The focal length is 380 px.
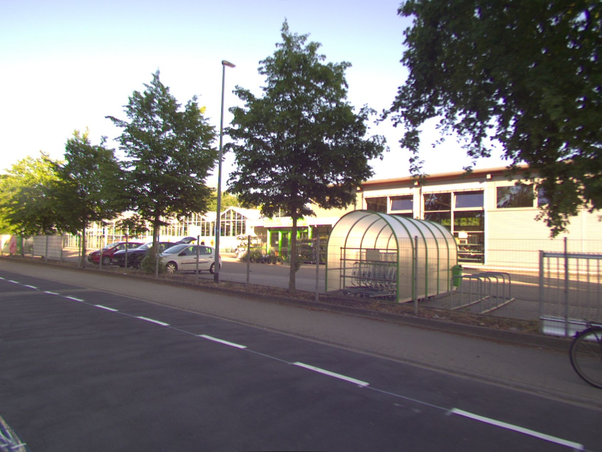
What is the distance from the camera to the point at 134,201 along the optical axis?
14.6 metres

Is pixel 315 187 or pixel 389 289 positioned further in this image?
pixel 315 187

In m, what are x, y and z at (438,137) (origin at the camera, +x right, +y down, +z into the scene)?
(2.95, -1.85, 8.19)

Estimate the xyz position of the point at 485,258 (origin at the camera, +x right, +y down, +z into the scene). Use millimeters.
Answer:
(3352, 570, 6975)

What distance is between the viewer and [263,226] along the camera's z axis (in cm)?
3415

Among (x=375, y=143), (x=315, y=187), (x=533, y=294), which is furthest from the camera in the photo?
(x=533, y=294)

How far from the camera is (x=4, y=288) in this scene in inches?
438

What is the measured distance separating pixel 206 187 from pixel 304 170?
6.49 metres

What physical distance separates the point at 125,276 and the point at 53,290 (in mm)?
3852

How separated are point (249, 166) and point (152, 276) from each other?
7178 millimetres

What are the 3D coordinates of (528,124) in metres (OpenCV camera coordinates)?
(4.70, -2.03, 7.93)

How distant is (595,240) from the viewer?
22.6 metres

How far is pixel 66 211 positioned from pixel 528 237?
89.9ft

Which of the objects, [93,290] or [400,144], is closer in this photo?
[400,144]

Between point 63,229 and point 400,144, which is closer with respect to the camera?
point 400,144

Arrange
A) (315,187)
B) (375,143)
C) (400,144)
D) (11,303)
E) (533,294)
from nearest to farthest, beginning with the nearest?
1. (400,144)
2. (11,303)
3. (375,143)
4. (315,187)
5. (533,294)

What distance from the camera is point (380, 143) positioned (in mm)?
10645

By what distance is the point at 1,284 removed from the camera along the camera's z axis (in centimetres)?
1229

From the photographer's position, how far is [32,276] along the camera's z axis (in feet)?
53.7

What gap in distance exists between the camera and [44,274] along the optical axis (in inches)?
672

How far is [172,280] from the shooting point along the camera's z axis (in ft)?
44.3

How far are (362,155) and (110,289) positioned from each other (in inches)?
348

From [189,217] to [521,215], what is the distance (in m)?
21.3
